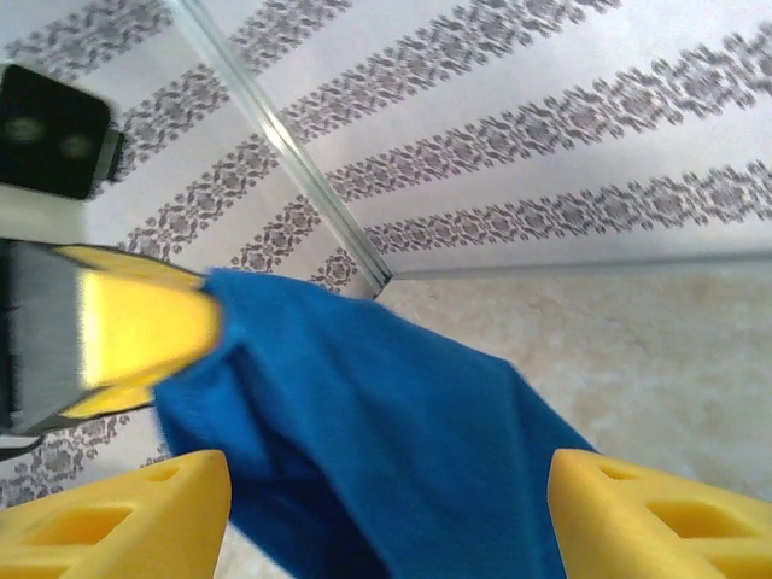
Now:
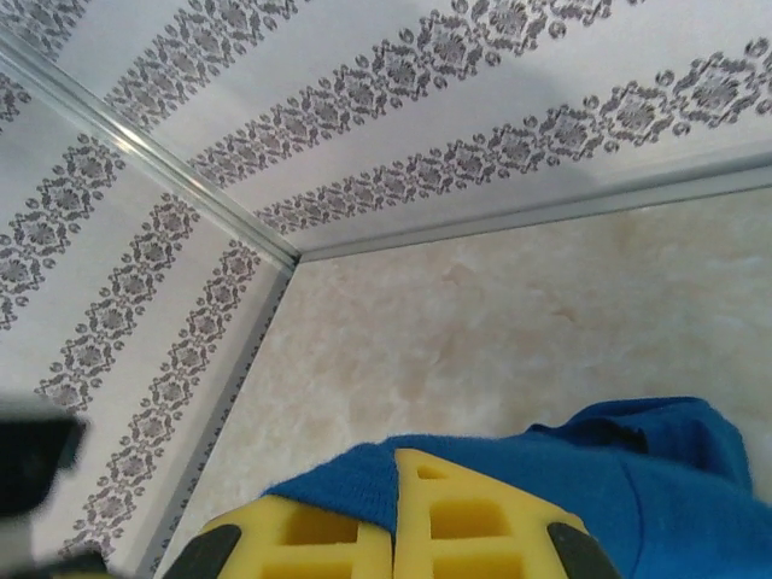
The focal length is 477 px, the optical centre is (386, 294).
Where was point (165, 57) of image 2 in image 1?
[346, 88]
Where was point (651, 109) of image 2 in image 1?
[742, 193]
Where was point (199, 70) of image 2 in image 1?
[370, 101]
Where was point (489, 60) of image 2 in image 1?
[613, 132]
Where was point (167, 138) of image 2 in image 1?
[316, 151]
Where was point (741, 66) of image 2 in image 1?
out of view
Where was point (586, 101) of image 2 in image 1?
[687, 178]
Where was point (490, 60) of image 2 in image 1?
[614, 132]
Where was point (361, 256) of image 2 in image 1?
[453, 281]
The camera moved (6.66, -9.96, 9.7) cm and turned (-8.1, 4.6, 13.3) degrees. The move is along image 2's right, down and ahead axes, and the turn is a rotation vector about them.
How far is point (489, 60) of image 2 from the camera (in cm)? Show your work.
Same point in image 1: (613, 132)
Lens distortion: small
With the camera's turn undone = (613, 132) rotated by (8.1, -4.6, -13.3) degrees = (529, 13)
Disparity in y = 13 − 60 = -47 px
Pixels from centre = 13 − 294 = -281 px
Depth = (focal length × move down − pixels from centre × move ahead) / disparity = (477 × (-9.96) − (-281) × 9.7) / (-47) = (-4750.92 − (-2725.7)) / (-47) = -2025.22 / (-47) = 43.1 cm
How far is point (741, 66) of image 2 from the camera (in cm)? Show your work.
Same point in image 1: out of view, so can't triangulate
Estimated depth ≈ 35.6 cm
